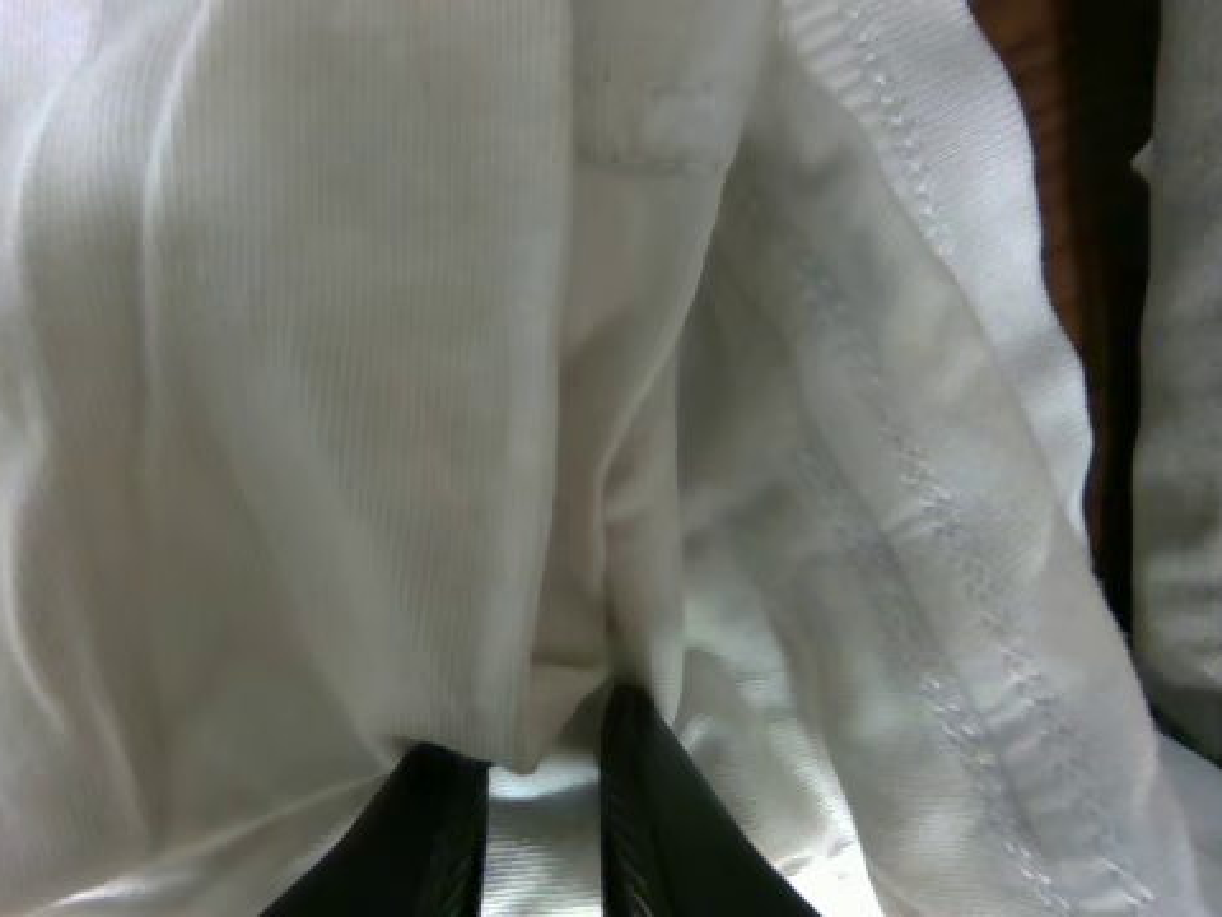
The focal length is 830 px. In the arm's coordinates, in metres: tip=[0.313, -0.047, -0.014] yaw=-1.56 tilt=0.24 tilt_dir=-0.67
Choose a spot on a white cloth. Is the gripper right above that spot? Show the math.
White cloth: at (385, 365)
Going straight down, the gripper lands at: (542, 757)
Offset right in the image: about -0.017 m
Offset up in the image: about 0.046 m
Image right, in the arm's axes = (cos(yaw), sin(yaw)) = (cos(-1.56), sin(-1.56)) = (0.011, -1.000)
Image up, in the arm's axes = (-sin(yaw), cos(yaw)) = (1.000, 0.011)
Move = offset right * image right + offset up * image up = -0.017 * (0.011, -1.000) + 0.046 * (1.000, 0.011) = (0.046, 0.018) m
Target = tip + move = (0.313, -0.047) + (0.046, 0.018) = (0.359, -0.029) m
Distance to move = sqrt(0.046^2 + 0.018^2) = 0.049 m
Lined up (within 0.02 m)? 0.049 >= 0.02, so no
